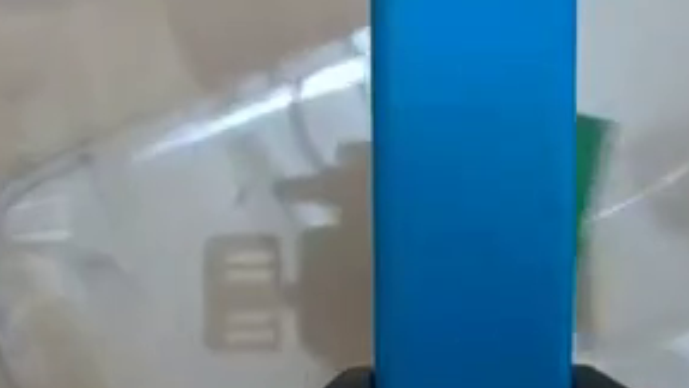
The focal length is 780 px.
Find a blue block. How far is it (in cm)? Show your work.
Pixel: (472, 41)
Opposite edges: (376, 263), (572, 263)
Span in the image = 572 - 376 = 196 px
True span ≈ 2.3 cm
Depth = focal length · true span / span in the image = 780 · 2.3 / 196 = 9.2 cm
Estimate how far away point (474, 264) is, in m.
0.092
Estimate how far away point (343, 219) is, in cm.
19.8
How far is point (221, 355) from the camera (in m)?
0.201
